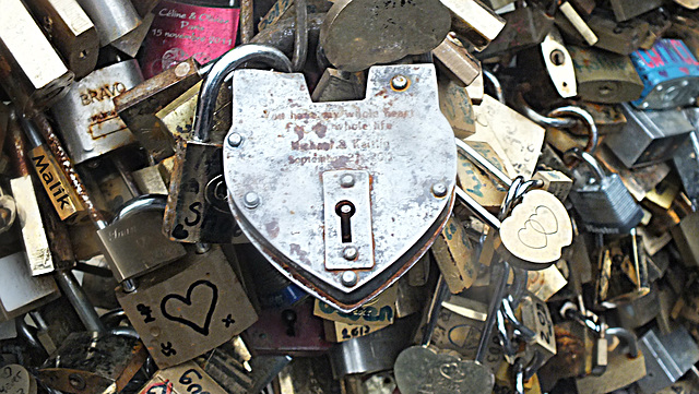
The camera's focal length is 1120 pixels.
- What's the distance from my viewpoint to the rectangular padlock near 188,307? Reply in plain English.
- 55.6cm or so.
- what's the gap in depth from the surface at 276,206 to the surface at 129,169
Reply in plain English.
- I'd say 13.7cm.
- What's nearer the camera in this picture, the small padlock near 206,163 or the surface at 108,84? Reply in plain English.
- It looks like the small padlock near 206,163 is nearer.
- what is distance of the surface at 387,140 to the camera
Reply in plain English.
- Roughly 47.0cm from the viewpoint.
